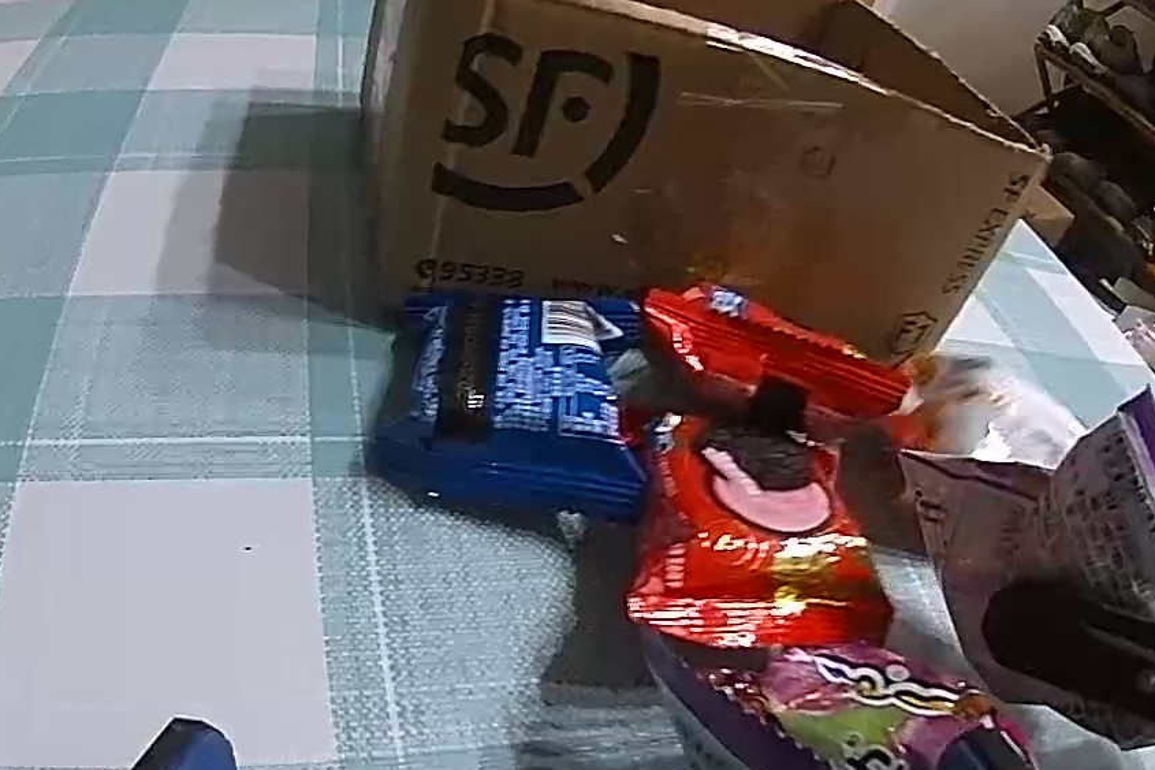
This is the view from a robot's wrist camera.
The SF cardboard box seen at (595, 100) is the target; the vertical direction the red wafer pack seen at (731, 341) needs to travel in the image is up.
Along the image's vertical axis, the SF cardboard box seen at (595, 100) is displaced from the blue packet seen at (511, 415) in this direction: up.
The horizontal direction the red wafer pack seen at (731, 341) must move in the image to reach the blue packet seen at (511, 415) is left.
